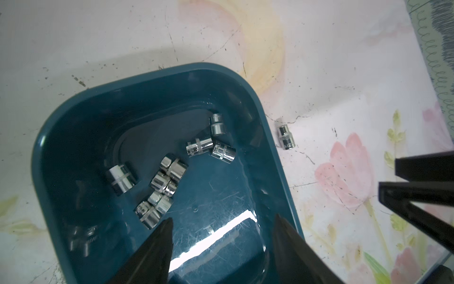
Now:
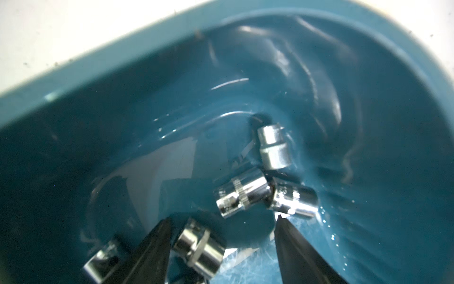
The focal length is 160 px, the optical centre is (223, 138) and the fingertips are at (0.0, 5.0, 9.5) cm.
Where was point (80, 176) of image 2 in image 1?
[116, 125]
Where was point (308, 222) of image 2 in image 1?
[229, 163]
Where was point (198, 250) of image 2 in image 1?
[172, 166]
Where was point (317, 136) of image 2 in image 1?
[238, 122]
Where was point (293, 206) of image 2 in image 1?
[223, 154]
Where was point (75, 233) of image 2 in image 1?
[101, 162]
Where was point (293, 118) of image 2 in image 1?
[228, 111]
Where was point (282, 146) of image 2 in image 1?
[221, 123]
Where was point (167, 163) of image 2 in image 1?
[162, 126]
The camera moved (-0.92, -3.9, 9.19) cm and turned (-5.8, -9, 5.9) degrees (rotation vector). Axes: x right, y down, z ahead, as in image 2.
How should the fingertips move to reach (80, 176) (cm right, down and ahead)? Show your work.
In image 1: (116, 125)
Lens distortion: small
With the camera's turn undone = (116, 125) rotated by (5.8, 9, -5.9) degrees = (147, 119)
Shift in x = 147 - 80 = 67 px
Pixels from centre = 147 - 223 = -76 px
Depth = (focal length * move right - pixels from centre * move ahead) / shift = (160 * (-0.92) - (-76) * 9.19) / 67 = (-147.2 - (-698.44)) / 67 = 551.24 / 67 = 8.2 cm
Right of the camera = (x - centre x) * depth / focal length = (80 - 223) * 8.2 / 160 = -7.3 cm
Down from the camera = (y - centre y) * depth / focal length = (176 - 138) * 8.2 / 160 = 1.9 cm
Offset = (right, down, depth) - fingertips = (-7.3, 1.9, 8.2) - (0.0, 5.0, 9.5) = (-7.3, -3.1, -1.3) cm
Between the fingers? no
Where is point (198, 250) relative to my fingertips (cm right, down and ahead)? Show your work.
In image 1: (172, 166)
Lens distortion: small
With the camera's turn undone = (172, 166) rotated by (5.8, 9, -5.9) degrees = (201, 152)
Shift in y = 152 - 250 = -98 px
Pixels from centre = 152 - 138 = 14 px
Depth = (focal length * move down - pixels from centre * move ahead) / shift = (160 * (-3.9) - 14 * 9.19) / (-98) = (-624 - 128.66) / (-98) = -752.66 / (-98) = 7.7 cm
Right of the camera ≈ -1.2 cm
Down from the camera ≈ 5.1 cm
Offset = (right, down, depth) - fingertips = (-1.2, 5.1, 7.7) - (0.0, 5.0, 9.5) = (-1.2, 0.1, -1.8) cm
Between the fingers? yes
